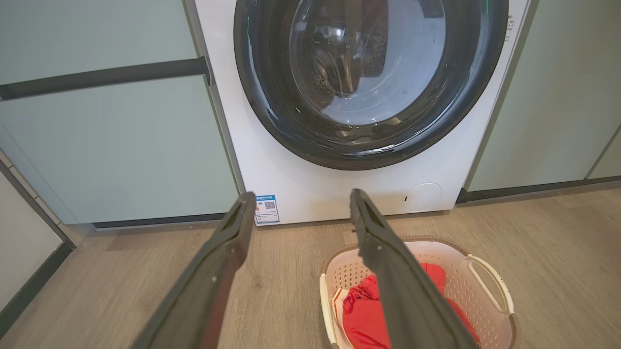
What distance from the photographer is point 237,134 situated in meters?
0.539

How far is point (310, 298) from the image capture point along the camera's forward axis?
0.555 meters

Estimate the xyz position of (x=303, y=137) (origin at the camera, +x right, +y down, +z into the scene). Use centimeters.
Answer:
(-1.2, -6.6, 52.6)

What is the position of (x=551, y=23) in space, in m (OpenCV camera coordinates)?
(0.494, -0.294, 0.452)

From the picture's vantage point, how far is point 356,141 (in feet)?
1.769

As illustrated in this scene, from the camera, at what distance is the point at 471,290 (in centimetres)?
43.1

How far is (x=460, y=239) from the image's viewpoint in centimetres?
66.7

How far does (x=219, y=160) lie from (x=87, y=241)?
0.606 m

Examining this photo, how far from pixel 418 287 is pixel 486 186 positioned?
810 mm

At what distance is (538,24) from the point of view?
45.3 centimetres

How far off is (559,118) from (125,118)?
1.050 meters

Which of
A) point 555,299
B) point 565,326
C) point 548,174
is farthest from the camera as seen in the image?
point 548,174

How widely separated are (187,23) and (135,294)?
2.160 feet

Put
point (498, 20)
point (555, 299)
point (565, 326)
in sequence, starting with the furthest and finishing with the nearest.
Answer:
point (555, 299)
point (565, 326)
point (498, 20)

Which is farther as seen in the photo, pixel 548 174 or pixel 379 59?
pixel 548 174

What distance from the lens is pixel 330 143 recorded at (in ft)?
1.766

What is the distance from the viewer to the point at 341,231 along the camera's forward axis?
0.714m

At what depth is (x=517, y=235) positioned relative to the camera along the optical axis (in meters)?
0.661

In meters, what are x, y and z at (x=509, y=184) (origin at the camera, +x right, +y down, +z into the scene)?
(0.604, 0.052, 0.701)

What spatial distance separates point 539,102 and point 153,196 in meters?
1.019

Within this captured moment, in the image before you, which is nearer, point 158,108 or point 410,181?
point 158,108

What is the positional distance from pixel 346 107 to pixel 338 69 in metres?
0.082

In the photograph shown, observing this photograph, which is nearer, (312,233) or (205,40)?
(205,40)
